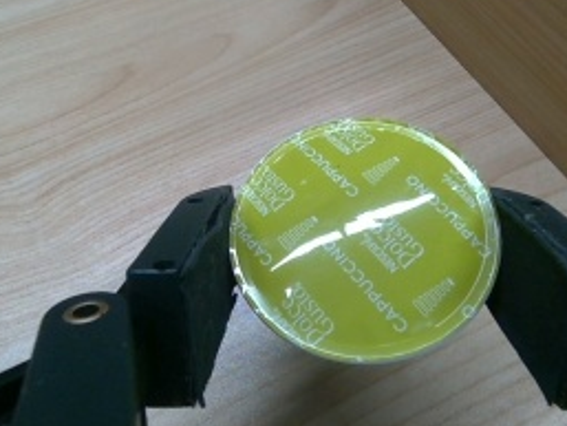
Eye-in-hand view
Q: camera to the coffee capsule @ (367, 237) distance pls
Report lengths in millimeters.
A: 81 millimeters
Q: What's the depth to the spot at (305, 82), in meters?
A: 0.186 meters
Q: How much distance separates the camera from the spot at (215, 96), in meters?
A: 0.186 meters
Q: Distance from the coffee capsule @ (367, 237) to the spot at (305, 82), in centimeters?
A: 11.9 centimeters
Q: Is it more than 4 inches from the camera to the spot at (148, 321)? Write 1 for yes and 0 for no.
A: 0
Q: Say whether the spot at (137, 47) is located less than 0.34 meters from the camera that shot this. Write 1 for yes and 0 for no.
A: 1
